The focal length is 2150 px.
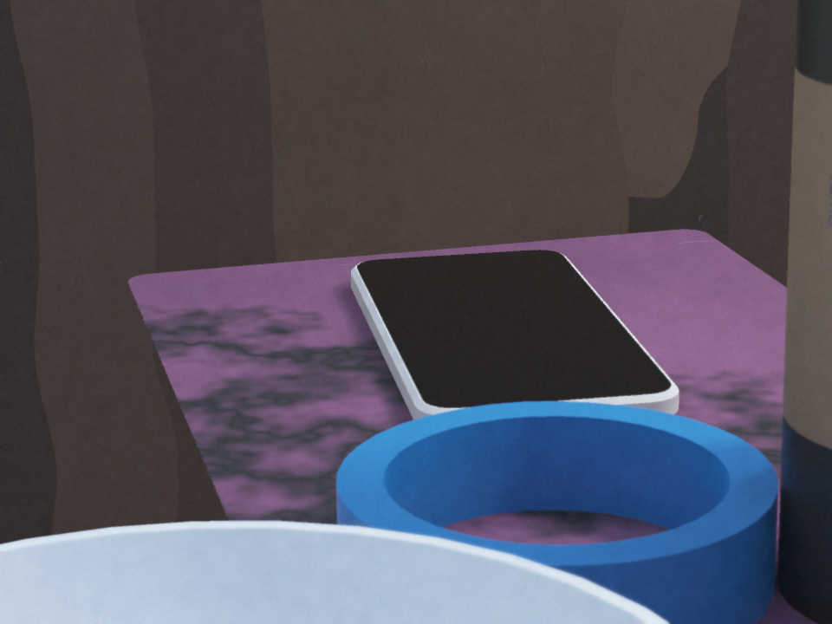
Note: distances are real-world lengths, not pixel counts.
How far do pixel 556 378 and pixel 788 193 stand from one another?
0.318m

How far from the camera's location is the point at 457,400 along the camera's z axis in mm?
567

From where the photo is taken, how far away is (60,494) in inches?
33.50

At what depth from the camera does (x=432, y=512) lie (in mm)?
504

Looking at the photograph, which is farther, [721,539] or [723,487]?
[723,487]

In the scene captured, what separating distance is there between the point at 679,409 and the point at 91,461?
335 millimetres

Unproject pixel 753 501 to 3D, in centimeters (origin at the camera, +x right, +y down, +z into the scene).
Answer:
(7.2, 4.0, 45.7)

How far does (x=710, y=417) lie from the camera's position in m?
0.576

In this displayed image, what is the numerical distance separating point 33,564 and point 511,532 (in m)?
0.156

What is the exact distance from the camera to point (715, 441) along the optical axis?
1.612ft

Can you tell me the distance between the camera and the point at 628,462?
1.664ft

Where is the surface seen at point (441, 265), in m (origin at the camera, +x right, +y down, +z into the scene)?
(0.008, -0.015, 0.690)

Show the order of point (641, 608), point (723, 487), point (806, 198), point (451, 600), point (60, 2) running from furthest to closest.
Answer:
point (60, 2) → point (723, 487) → point (806, 198) → point (451, 600) → point (641, 608)

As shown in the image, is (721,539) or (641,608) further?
(721,539)

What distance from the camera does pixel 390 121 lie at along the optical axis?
0.832 meters

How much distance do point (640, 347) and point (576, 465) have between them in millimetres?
102

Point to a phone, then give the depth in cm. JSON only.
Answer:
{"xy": [503, 334], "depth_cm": 62.1}

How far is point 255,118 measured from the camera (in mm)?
822
